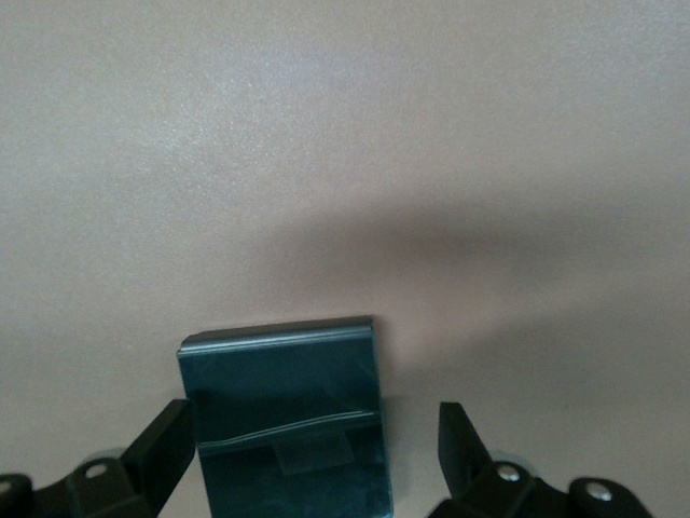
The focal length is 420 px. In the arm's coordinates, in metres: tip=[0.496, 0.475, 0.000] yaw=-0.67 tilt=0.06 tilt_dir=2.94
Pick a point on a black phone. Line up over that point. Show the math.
Black phone: pixel (286, 400)
Where the gripper would land: (320, 412)
Error right in the picture ≈ -0.011 m
Error up in the picture ≈ 0.011 m
Picture right, in the arm's axes = (cos(yaw), sin(yaw)) = (cos(-0.67), sin(-0.67)) = (0.784, -0.621)
Picture up, in the arm's axes = (-sin(yaw), cos(yaw)) = (0.621, 0.784)
Move = error right × picture right + error up × picture up = -0.011 × (0.784, -0.621) + 0.011 × (0.621, 0.784) = (-0.002, 0.015) m
Goal = tip + move = (0.496, 0.475) + (-0.002, 0.015) = (0.494, 0.490) m
Length of the move = √((-0.002)² + 0.015²) = 0.015 m
Lined up before the move (within 0.02 m)? 0.015 < 0.02, so yes
